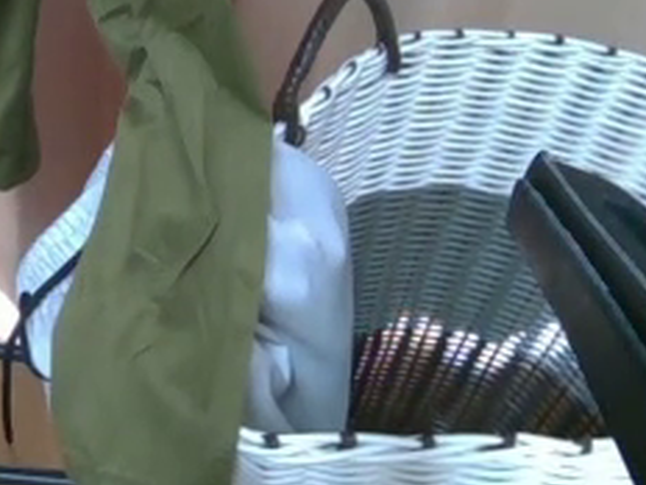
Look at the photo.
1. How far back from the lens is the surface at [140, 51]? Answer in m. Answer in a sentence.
Relative to the camera, the surface at [140, 51] sits at a depth of 0.412 m.
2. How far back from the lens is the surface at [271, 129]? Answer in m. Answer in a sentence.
Relative to the camera, the surface at [271, 129] sits at a depth of 0.428 m.
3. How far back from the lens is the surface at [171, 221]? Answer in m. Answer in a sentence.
Relative to the camera, the surface at [171, 221] sits at a depth of 0.416 m.
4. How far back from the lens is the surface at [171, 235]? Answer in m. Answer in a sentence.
Relative to the camera, the surface at [171, 235] sits at a depth of 0.415 m.
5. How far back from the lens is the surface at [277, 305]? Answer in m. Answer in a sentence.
Relative to the camera, the surface at [277, 305] sits at a depth of 0.464 m.
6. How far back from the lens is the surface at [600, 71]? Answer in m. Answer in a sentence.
Relative to the camera, the surface at [600, 71] sits at a depth of 0.708 m.
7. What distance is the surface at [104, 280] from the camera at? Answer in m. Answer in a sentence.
The distance from the camera to the surface at [104, 280] is 0.415 m.
